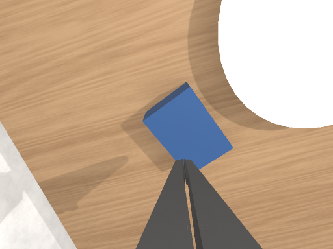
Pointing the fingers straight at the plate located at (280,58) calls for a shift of 9 centimeters right and 7 centimeters up.
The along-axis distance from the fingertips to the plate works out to 6 centimeters.
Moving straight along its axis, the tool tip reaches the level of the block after 3 centimeters.
